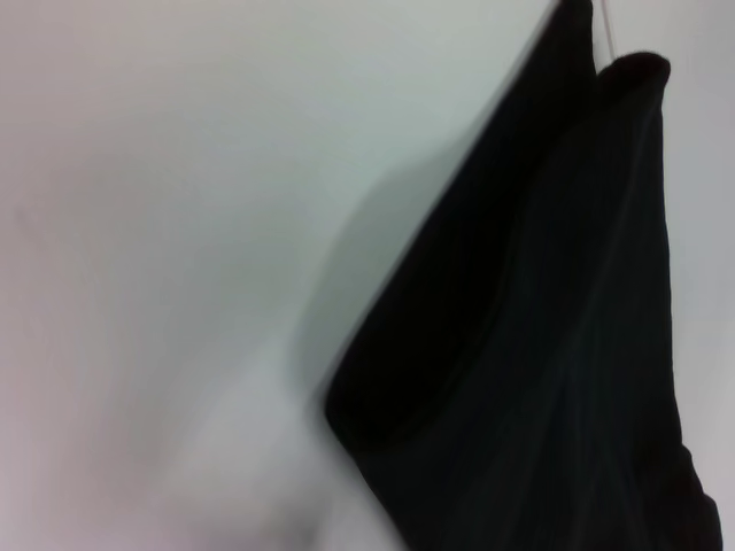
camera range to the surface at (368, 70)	0.181 m
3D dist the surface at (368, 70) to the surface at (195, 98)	0.057 m
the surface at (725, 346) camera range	0.595 m
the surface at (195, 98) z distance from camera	0.139 m
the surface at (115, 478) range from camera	0.133 m
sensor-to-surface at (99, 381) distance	0.128 m
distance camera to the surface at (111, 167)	0.126 m
